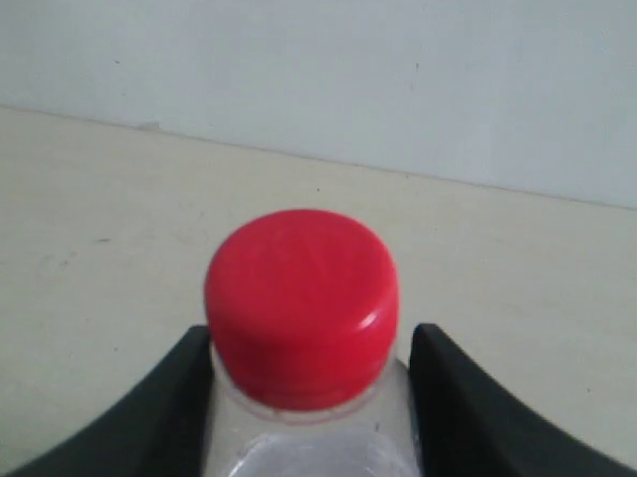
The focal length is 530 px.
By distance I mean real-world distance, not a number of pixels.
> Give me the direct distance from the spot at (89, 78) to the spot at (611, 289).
It's about 418 mm.
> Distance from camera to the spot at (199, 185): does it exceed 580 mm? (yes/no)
no
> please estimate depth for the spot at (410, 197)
About 417 mm.
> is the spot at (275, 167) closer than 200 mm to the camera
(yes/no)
no
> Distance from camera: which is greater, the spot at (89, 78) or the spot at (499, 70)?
The spot at (89, 78) is further.
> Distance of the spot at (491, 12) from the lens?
Depth: 323 mm.
